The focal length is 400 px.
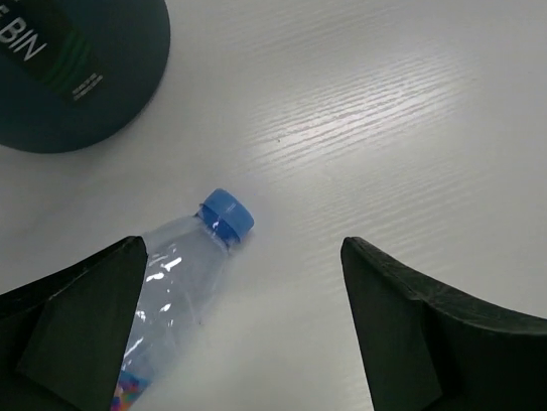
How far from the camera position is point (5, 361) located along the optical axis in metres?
0.067

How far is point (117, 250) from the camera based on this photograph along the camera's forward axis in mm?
122

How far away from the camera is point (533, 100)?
0.258 meters

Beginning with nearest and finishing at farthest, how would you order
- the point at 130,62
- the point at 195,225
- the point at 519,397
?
1. the point at 519,397
2. the point at 130,62
3. the point at 195,225

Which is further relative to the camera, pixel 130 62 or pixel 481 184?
pixel 481 184

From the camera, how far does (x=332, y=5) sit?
10.55 inches

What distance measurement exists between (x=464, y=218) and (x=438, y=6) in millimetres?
144

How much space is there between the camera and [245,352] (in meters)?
0.240

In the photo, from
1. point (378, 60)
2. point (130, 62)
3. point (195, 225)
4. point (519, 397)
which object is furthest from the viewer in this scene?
point (378, 60)

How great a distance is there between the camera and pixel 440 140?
25.5 centimetres

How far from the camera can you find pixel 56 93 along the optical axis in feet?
0.587

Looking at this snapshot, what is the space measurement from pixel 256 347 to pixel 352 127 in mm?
151

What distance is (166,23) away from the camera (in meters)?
0.252

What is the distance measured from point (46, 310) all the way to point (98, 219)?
18.4 centimetres

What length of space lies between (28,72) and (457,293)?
17.3cm

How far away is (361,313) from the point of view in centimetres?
12.5

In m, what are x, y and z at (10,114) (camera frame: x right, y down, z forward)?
(-0.123, -0.042, 0.177)

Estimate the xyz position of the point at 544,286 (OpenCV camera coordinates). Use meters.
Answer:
(0.164, 0.049, 0.244)

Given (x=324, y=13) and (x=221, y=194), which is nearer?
(x=221, y=194)

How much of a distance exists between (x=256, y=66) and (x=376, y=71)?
0.079 metres

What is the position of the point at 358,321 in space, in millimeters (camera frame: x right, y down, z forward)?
(28, 38, 130)

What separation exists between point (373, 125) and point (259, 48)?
0.301 feet

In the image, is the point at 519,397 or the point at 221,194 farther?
the point at 221,194
